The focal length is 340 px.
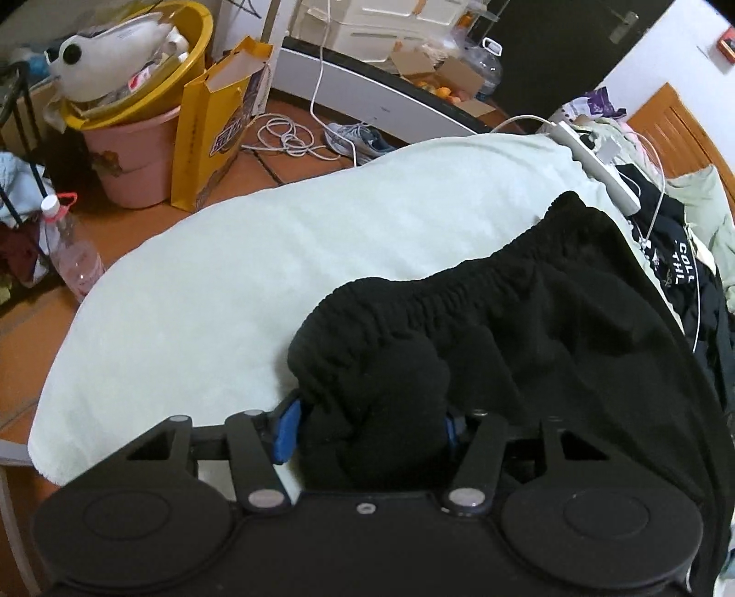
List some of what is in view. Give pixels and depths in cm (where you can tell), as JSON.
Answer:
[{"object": "black trousers", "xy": [528, 321]}, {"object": "bed", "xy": [275, 257], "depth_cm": 19.8}]

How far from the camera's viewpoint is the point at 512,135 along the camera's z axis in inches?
16.41

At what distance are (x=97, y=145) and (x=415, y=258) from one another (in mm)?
700

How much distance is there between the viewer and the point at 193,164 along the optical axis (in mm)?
613

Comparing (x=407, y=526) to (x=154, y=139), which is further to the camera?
(x=154, y=139)

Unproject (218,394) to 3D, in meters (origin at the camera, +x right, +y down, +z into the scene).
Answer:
(-0.073, 0.040, 0.153)

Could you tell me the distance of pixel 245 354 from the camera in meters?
0.167

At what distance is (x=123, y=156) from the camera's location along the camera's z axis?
0.523 m

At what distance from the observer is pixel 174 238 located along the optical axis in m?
0.184

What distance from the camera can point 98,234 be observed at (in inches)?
24.91

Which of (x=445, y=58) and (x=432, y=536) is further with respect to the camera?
(x=445, y=58)

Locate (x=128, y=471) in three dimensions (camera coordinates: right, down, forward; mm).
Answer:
(-53, 35, 56)

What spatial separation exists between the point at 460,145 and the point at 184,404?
1.196 feet

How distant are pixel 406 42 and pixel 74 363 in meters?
1.659

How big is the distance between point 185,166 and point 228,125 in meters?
0.127

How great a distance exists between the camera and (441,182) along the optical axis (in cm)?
29.3

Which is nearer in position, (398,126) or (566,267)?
(566,267)

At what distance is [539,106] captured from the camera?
1.517 metres
